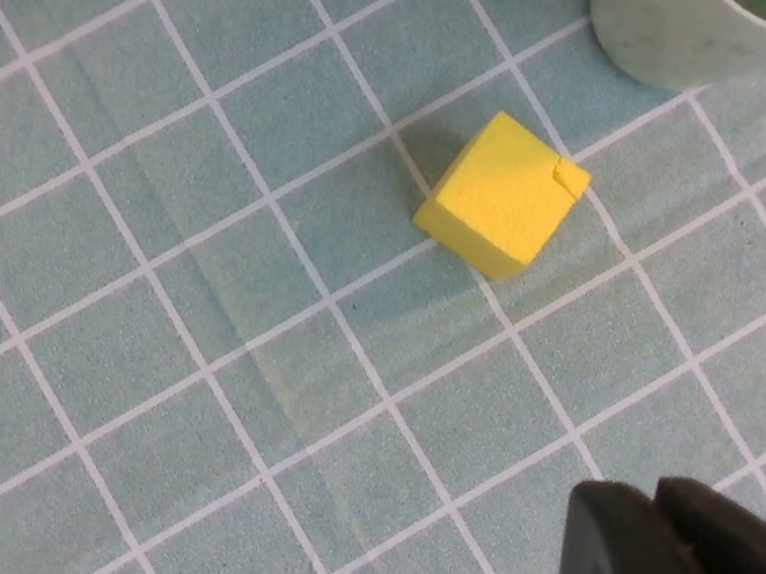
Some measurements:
What's the minimum gripper opening that fits around the yellow cube seen at column 510, row 188? Report lengths in centimeters. No need to be exact. Answer in a sentence.
In reality, the yellow cube seen at column 510, row 188 is 4 cm wide.
